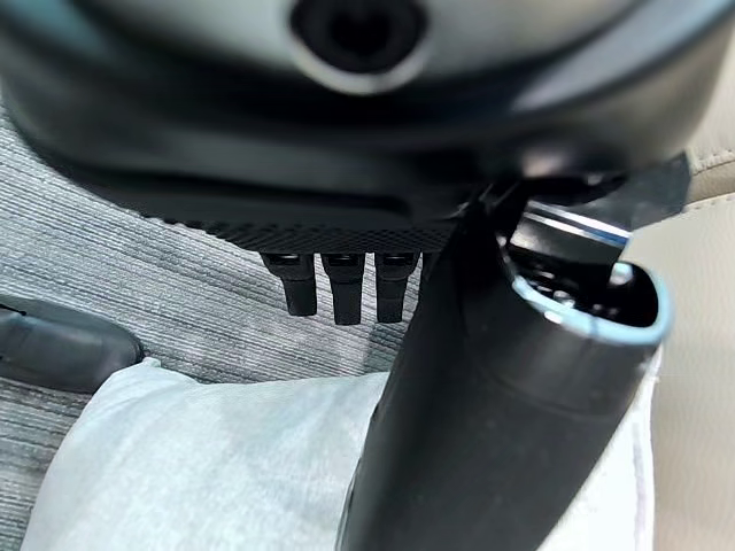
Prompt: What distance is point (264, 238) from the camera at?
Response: 7.7 centimetres from the camera.

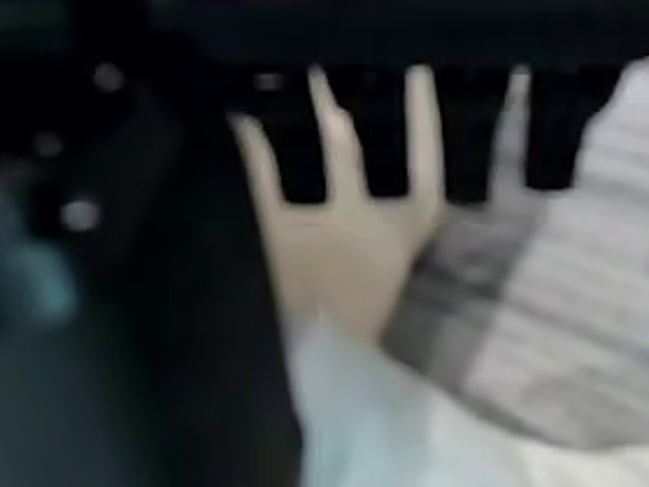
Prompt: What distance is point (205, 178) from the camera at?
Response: 7.5 centimetres from the camera.

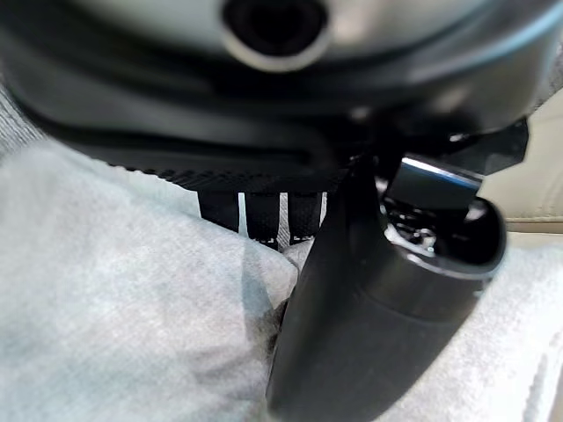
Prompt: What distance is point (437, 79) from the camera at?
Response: 4.8 centimetres from the camera.

